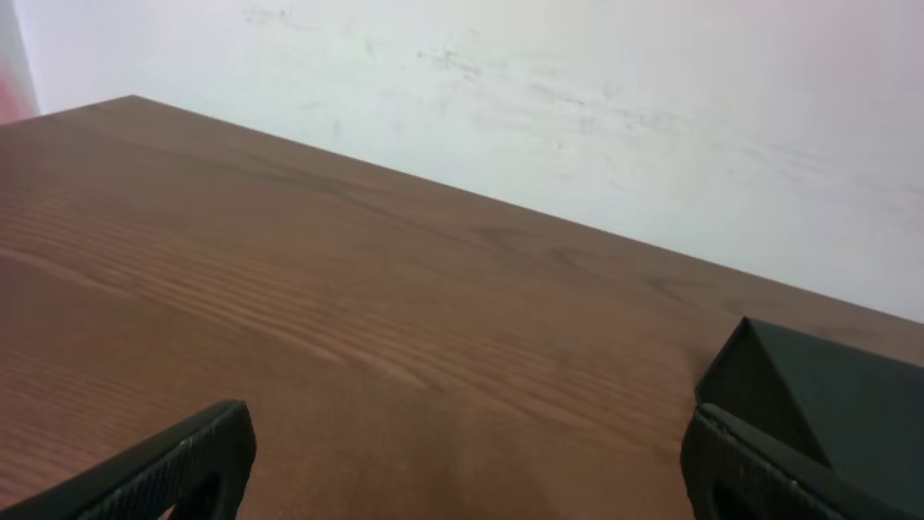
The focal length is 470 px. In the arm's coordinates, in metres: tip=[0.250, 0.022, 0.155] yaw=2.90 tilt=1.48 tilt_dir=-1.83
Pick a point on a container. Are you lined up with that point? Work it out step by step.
Container: pixel (846, 383)
Spot straight below the gripper: below the image
Error right in the image ≈ 0.274 m
Error up in the image ≈ 0.153 m
Image right, in the arm's axes = (cos(yaw), sin(yaw)) = (cos(2.90), sin(2.90)) = (-0.971, 0.239)
Image up, in the arm's axes = (-sin(yaw), cos(yaw)) = (-0.239, -0.971)
Move = error right × image right + error up × image up = 0.274 × (-0.971, 0.239) + 0.153 × (-0.239, -0.971) = (-0.303, -0.083) m
Target = tip + move = (0.250, 0.022) + (-0.303, -0.083) = (-0.053, -0.061) m
Distance to move = √((-0.303)² + (-0.083)²) = 0.314 m
Lined up (within 0.02 m)? 0.314 ≥ 0.02, so no
